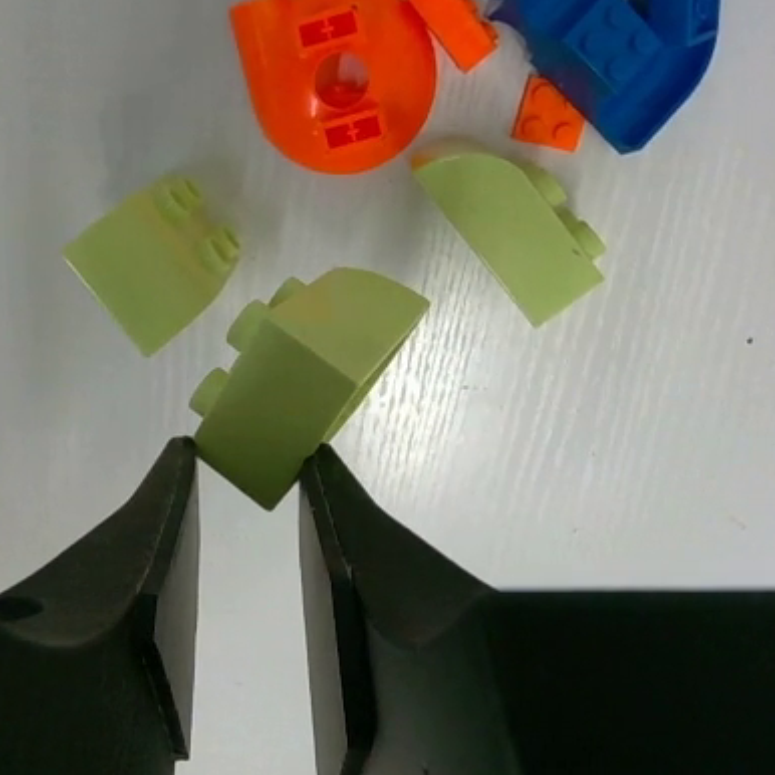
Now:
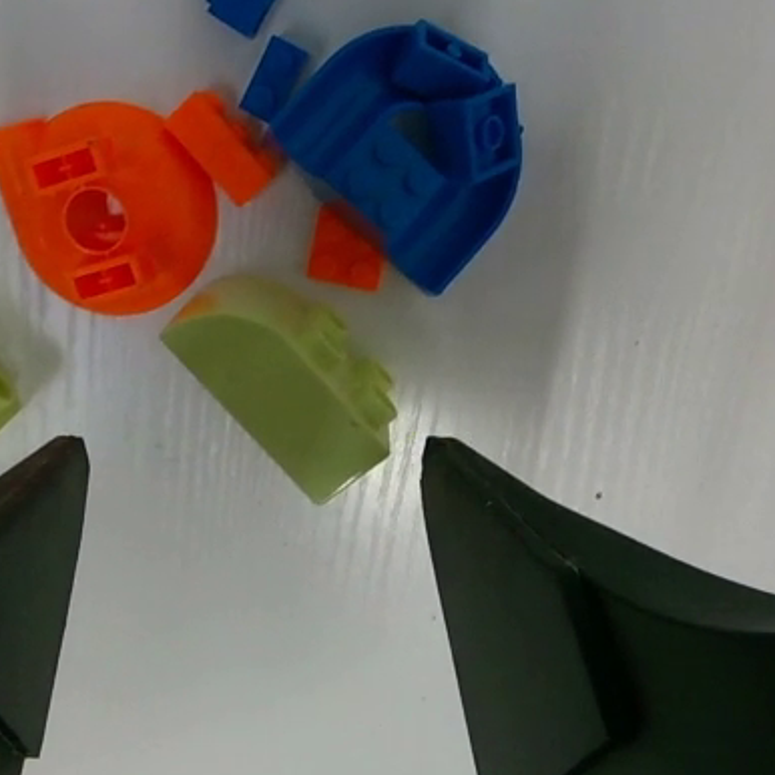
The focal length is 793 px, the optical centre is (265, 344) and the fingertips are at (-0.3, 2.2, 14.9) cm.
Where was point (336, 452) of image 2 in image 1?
[555, 277]
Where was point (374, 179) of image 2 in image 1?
[606, 40]
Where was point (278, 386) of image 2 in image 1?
[513, 217]
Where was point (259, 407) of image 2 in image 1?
[494, 237]
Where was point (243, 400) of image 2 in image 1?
[481, 230]
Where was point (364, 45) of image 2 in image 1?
out of view
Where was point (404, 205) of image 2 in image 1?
[629, 63]
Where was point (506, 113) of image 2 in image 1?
out of view
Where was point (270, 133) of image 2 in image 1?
[501, 5]
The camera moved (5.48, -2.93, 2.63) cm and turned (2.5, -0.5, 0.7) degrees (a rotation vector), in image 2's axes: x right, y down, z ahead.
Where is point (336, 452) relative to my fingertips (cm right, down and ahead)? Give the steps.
Match in image 1: (555, 277)
Lens distortion: small
Without the rotation = (555, 277) rotated by (-2.5, 0.5, -0.7) degrees = (561, 308)
Disparity in x = 561 − 336 = 225 px
Pixels from centre = 561 − 265 = 296 px
Depth = (focal length × move right − pixels from centre × move ahead) / disparity = (793 × 5.48 − 296 × 2.63) / 225 = (4345.64 − 778.48) / 225 = 3567.16 / 225 = 15.9 cm
Right of the camera = (x − centre x) × depth / focal length = (336 − 265) × 15.9 / 793 = 1.4 cm
Down from the camera = (y − centre y) × depth / focal length = (452 − 344) × 15.9 / 793 = 2.2 cm
From the fingertips = (right, down, depth) − fingertips = (1.4, 2.2, 15.9) − (-0.3, 2.2, 14.9) = (1.7, 0.0, 1.0) cm
If I closed now, would that point be between the fingertips? maybe
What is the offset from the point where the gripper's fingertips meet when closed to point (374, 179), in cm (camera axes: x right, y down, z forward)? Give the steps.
Match in image 1: (606, 40)
Lens distortion: small
Without the rotation = (606, 40) rotated by (-2.5, 0.5, -0.7) degrees = (605, 74)
Disparity in x = 605 − 374 = 231 px
Pixels from centre = 605 − 265 = 340 px
Depth = (focal length × move right − pixels from centre × move ahead) / disparity = (793 × 5.48 − 340 × 2.63) / 231 = (4345.64 − 894.2) / 231 = 3451.44 / 231 = 14.9 cm
Right of the camera = (x − centre x) × depth / focal length = (374 − 265) × 14.9 / 793 = 2.0 cm
Down from the camera = (y − centre y) × depth / focal length = (179 − 344) × 14.9 / 793 = -3.1 cm
From the fingertips = (right, down, depth) − fingertips = (2.0, -3.1, 14.9) − (-0.3, 2.2, 14.9) = (2.3, -5.3, 0.0) cm
If I closed now, would that point be between the fingertips? no
